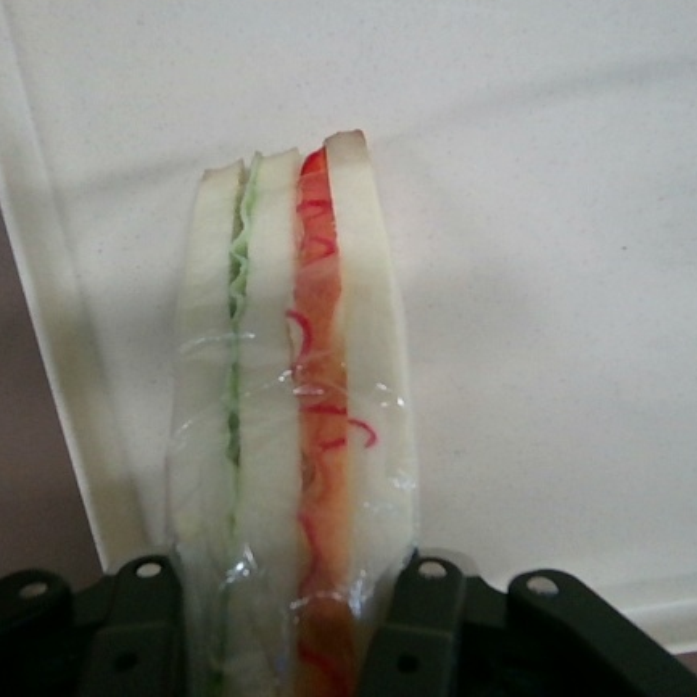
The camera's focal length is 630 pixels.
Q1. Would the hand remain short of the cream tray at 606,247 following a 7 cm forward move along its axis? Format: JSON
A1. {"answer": false}

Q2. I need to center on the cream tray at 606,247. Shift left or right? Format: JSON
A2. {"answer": "right"}

